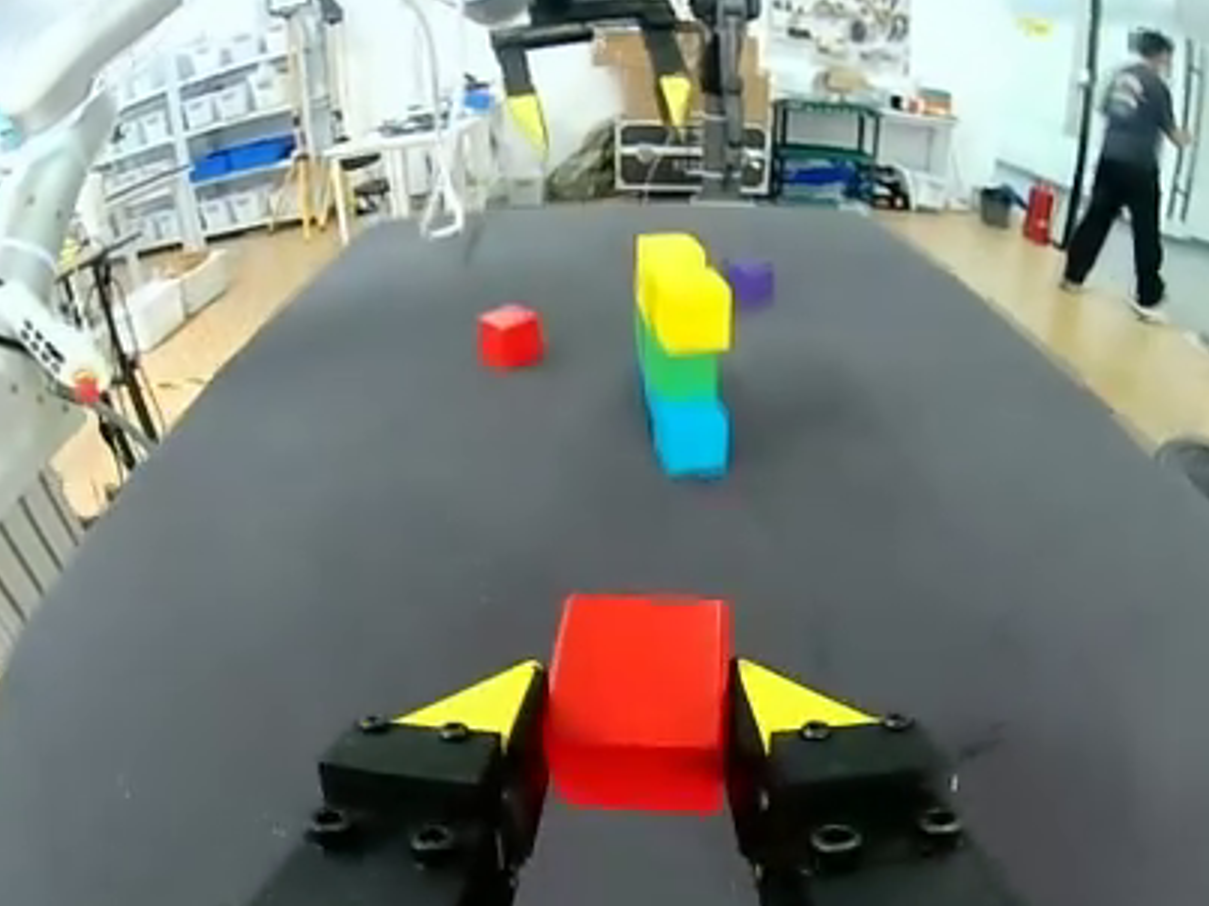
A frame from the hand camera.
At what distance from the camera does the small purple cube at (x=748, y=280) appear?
The camera is 49.9 centimetres from the small purple cube at (x=748, y=280).
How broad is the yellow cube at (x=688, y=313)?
3.8 centimetres wide.
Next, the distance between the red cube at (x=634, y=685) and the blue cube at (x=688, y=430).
It's about 21.4 centimetres.
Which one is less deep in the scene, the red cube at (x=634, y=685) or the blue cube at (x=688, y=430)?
The red cube is closest.
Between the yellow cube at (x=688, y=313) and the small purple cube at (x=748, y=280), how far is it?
roughly 22.9 centimetres
